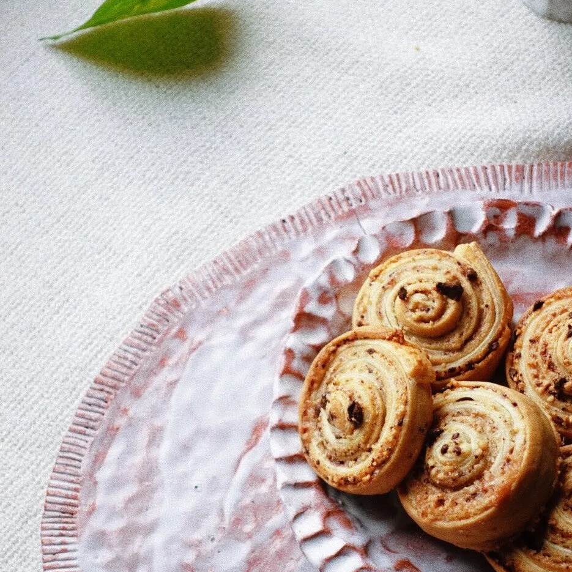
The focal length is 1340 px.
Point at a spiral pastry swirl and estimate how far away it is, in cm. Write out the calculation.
Position in the image: (481, 467)
Opposite edges: (447, 541), (516, 392)
Span in the image = sqrt((516 - 447)**2 + (541 - 392)**2) = 164 px
Actual span ~ 6.0 cm
Depth = focal length * actual span / span in the image = 1340 * 6.0 / 164 = 49.0 cm
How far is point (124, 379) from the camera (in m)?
0.589
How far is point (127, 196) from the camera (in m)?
0.627
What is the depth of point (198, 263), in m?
0.610
